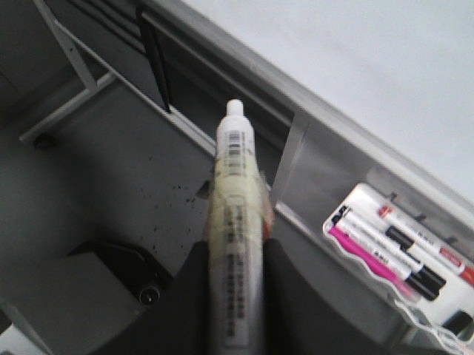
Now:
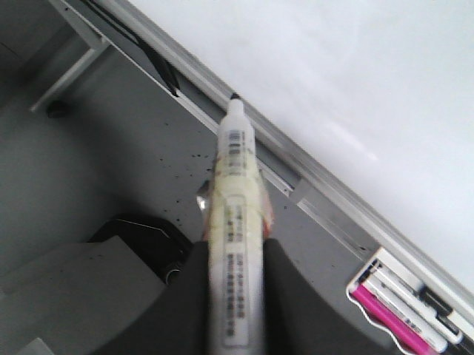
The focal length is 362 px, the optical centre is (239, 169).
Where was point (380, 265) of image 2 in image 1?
[350, 209]
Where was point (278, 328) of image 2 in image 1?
on the gripper
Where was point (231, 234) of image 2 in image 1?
moved
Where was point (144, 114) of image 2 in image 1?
[129, 148]
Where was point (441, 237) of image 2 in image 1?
[393, 117]
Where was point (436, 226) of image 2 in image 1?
[389, 107]
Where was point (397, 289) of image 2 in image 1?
[365, 229]
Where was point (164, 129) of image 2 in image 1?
[147, 162]
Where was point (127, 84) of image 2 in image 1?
[115, 122]
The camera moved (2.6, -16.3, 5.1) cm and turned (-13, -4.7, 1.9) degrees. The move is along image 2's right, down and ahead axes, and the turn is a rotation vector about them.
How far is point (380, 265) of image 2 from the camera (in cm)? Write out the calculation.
In image 1: (350, 209)
Lens distortion: small
Without the rotation = (350, 209) rotated by (13, 4.7, -1.9) degrees = (384, 122)
Parallax in y = 122 - 265 = -143 px
Pixels from centre = 122 - 169 = -47 px
Depth = (focal length * move down - pixels from centre * move ahead) / parallax = (362 * (-16.3) - (-47) * 5.1) / (-143) = (-5900.6 - (-239.7)) / (-143) = -5660.9 / (-143) = 39.6 cm
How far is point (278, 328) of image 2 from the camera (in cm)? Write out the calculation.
In image 1: it moves with the camera, so can't triangulate
Depth ~ 7.8 cm
